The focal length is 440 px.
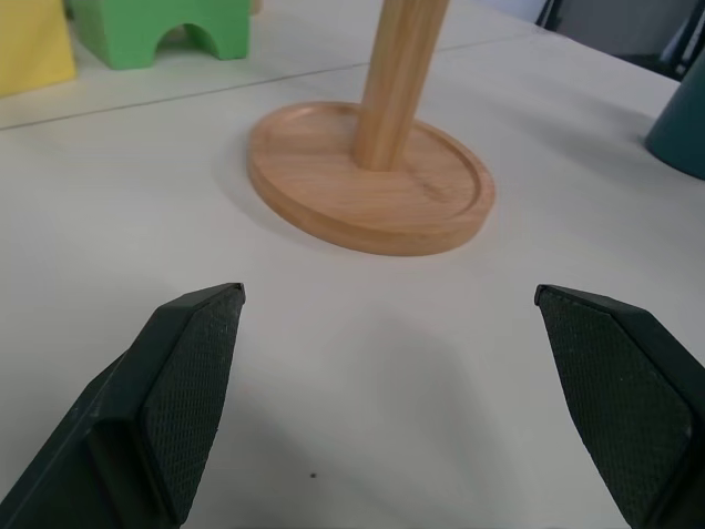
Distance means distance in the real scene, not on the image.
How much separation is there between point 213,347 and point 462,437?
0.267 ft

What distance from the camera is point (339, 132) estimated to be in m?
0.24

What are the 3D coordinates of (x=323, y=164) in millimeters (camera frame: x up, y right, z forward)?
(50, -15, 218)

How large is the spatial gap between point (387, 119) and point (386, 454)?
0.15 meters

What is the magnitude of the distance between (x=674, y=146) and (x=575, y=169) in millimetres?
104

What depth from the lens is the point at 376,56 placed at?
189 millimetres

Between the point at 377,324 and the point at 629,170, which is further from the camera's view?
the point at 629,170

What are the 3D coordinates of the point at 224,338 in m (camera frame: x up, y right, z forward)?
(-0.016, -0.027, 0.091)

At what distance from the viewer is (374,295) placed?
173 millimetres

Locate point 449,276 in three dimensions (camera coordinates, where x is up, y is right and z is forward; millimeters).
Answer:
(-5, 42, 190)

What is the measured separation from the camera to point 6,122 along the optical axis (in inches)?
8.45

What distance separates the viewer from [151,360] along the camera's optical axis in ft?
0.21

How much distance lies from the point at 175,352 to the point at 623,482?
7.5cm

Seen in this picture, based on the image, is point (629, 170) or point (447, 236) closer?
point (447, 236)

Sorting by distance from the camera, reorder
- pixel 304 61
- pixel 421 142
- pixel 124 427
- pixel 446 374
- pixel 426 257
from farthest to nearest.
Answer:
pixel 304 61
pixel 421 142
pixel 426 257
pixel 446 374
pixel 124 427

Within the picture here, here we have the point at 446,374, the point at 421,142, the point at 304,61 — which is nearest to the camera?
the point at 446,374

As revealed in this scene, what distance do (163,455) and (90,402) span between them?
0.01 metres

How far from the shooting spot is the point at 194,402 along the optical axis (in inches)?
2.90

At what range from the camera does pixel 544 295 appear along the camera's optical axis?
0.10 metres

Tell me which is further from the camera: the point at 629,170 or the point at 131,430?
the point at 629,170

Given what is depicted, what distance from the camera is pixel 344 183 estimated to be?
210mm

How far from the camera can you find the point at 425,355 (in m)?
0.15

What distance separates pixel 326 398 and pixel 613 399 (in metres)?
0.08
